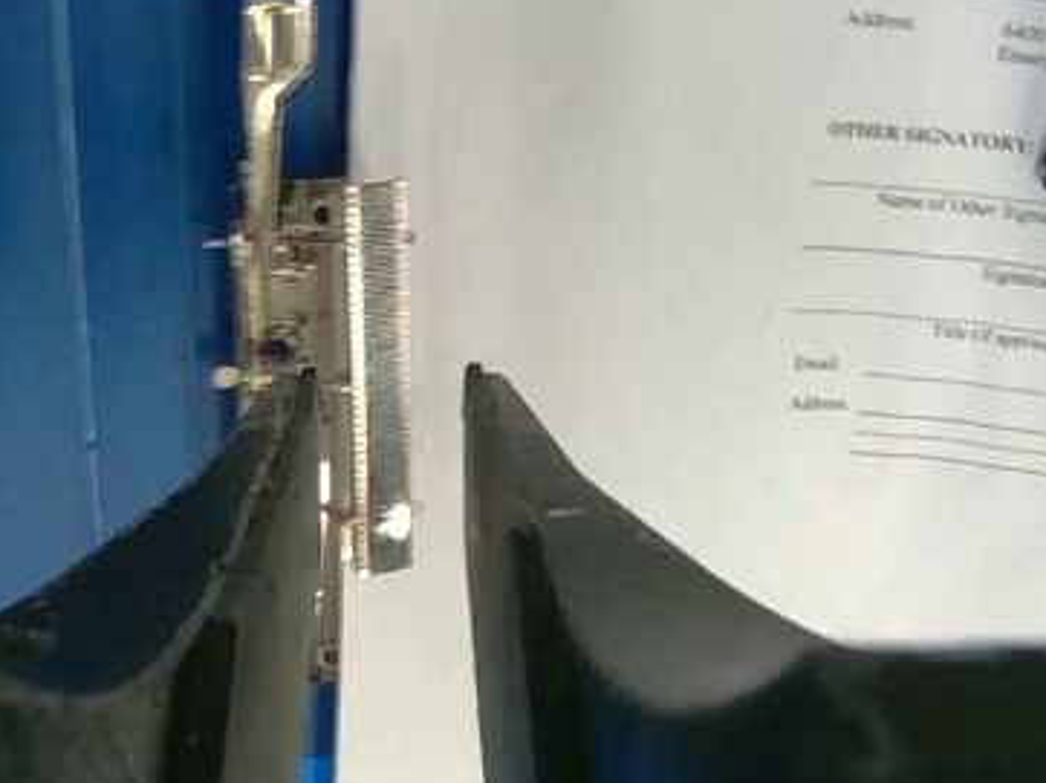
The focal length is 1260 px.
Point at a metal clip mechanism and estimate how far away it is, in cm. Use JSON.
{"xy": [322, 232], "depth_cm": 21.3}
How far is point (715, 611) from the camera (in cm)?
8.0
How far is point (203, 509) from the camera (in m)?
0.101
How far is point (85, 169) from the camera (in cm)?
21.1
